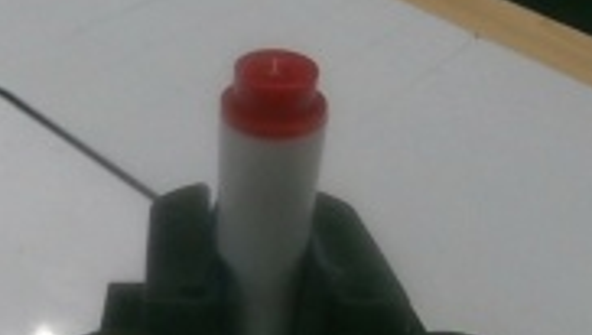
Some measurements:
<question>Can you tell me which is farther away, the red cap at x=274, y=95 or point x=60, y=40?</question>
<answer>point x=60, y=40</answer>
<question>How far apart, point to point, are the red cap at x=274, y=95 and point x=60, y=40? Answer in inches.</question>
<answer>9.6 in</answer>
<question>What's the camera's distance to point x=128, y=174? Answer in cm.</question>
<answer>23.8 cm</answer>
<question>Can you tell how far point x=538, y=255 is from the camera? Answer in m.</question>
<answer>0.251 m</answer>
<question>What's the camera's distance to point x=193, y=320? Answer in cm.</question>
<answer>7.5 cm</answer>
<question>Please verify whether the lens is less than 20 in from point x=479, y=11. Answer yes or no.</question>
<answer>yes</answer>
